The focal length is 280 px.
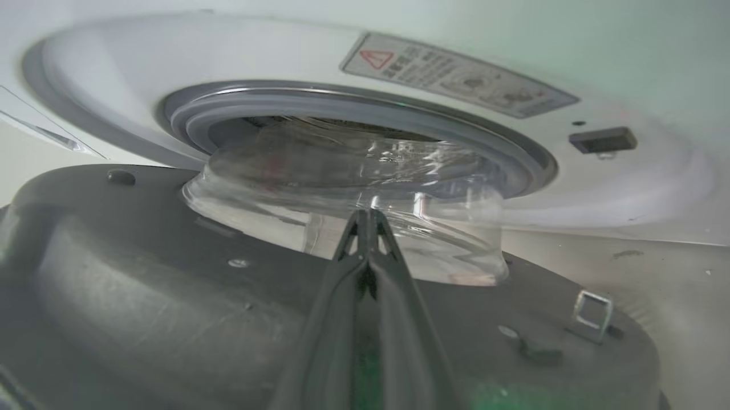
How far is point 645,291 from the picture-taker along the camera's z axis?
442 mm

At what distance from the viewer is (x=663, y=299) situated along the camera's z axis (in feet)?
1.387

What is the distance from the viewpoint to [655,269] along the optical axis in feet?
1.434
